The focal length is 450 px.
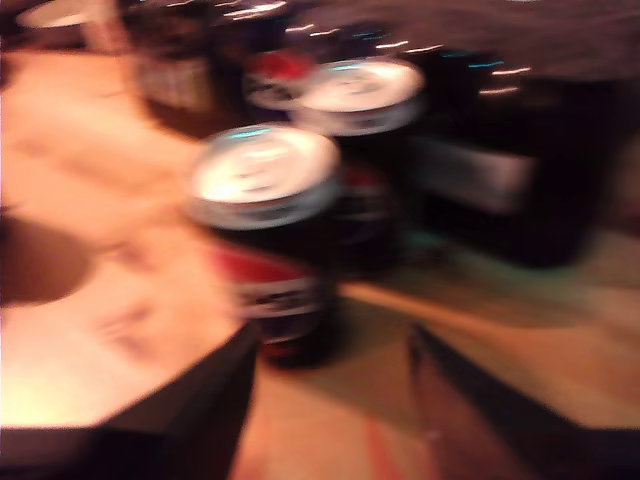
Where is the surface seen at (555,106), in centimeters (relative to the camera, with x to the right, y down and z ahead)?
(11.1, -6.6, 22.0)

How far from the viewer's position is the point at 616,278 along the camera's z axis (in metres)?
0.269

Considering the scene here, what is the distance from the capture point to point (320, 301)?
200 mm

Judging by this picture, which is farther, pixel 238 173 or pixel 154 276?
pixel 154 276

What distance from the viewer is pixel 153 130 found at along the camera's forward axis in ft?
1.400

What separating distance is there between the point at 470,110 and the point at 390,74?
51 millimetres

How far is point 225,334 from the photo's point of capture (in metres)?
0.256

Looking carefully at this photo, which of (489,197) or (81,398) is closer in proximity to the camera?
(81,398)

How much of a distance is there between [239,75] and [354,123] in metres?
0.161

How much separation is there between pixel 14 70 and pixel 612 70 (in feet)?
2.058

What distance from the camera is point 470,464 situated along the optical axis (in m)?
0.091

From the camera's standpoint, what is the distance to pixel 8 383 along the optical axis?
0.242m

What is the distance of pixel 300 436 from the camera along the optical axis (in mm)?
213

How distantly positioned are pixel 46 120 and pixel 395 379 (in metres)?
0.429

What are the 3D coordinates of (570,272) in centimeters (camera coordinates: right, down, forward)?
(14.7, 1.8, 27.4)

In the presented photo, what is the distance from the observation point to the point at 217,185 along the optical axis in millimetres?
170

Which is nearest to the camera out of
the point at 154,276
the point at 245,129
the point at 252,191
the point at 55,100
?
the point at 252,191

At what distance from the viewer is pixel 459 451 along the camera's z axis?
0.095 m

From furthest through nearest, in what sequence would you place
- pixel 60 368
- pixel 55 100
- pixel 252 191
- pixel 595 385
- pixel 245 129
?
pixel 55 100 → pixel 60 368 → pixel 595 385 → pixel 245 129 → pixel 252 191

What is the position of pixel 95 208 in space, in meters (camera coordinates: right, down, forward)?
(-0.176, -0.026, 0.347)

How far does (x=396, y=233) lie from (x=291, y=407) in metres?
0.108

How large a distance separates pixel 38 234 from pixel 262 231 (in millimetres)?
245

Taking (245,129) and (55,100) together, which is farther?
(55,100)
